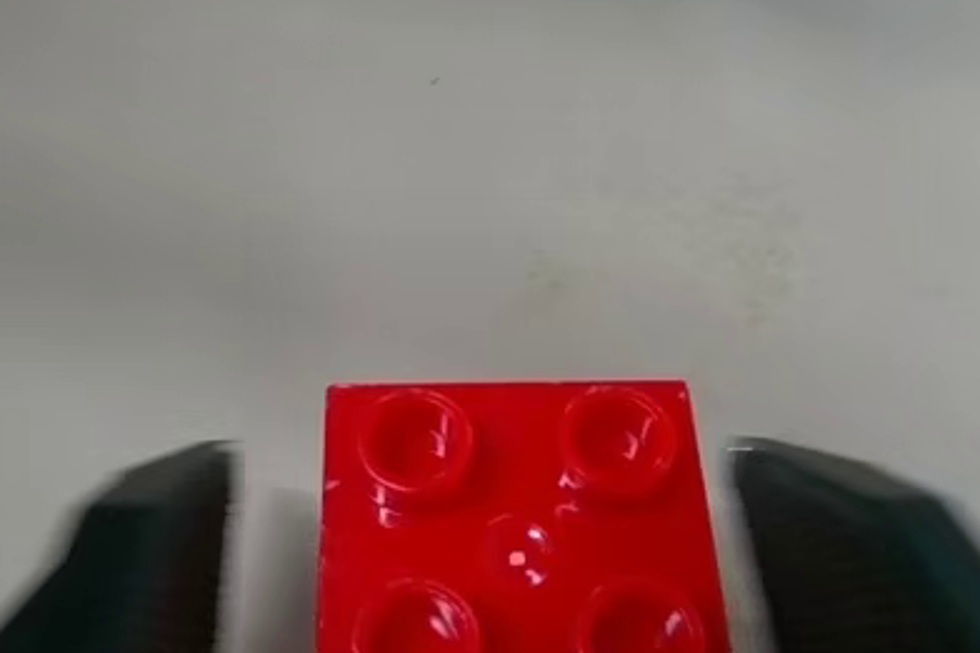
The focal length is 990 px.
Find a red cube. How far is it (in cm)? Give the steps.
Position in the image: (523, 649)
Endpoints: (319, 603), (721, 598)
Apparent size = √((721 − 319)² + (603 − 598)²) = 402 px
True size ≈ 3.3 cm
Distance from the camera = focal length × true size ÷ apparent size = 990 × 3.3 ÷ 402 = 8.1 cm
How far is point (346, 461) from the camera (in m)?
0.088
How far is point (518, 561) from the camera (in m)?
0.083
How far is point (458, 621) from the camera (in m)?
0.076
